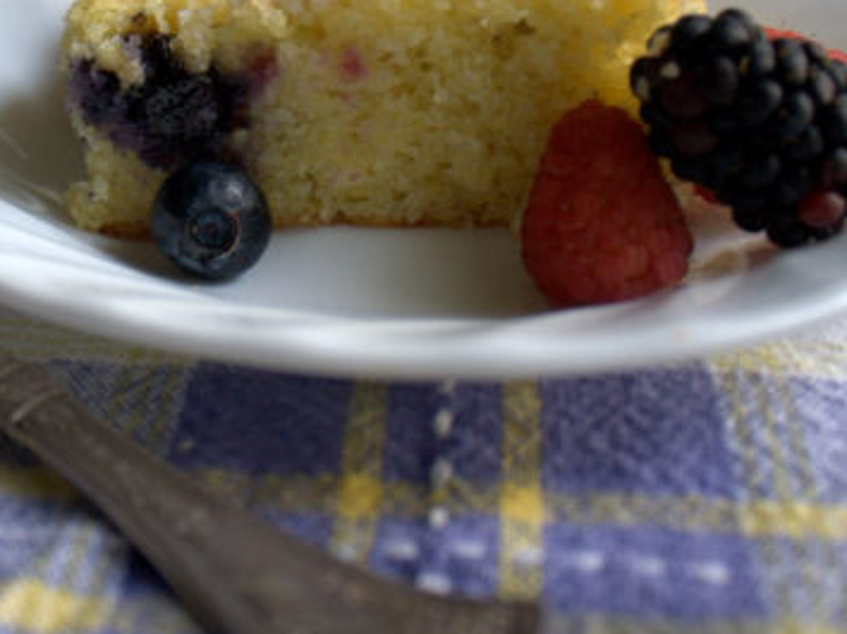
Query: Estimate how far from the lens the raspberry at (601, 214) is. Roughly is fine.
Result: 18 cm from the camera.
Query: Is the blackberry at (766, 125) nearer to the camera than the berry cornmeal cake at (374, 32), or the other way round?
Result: The blackberry is closest.
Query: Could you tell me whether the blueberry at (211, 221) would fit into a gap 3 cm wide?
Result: Yes
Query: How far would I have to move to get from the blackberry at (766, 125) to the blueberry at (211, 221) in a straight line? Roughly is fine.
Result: Close to 6 cm.
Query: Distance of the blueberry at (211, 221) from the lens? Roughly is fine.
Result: Maybe 20 cm.
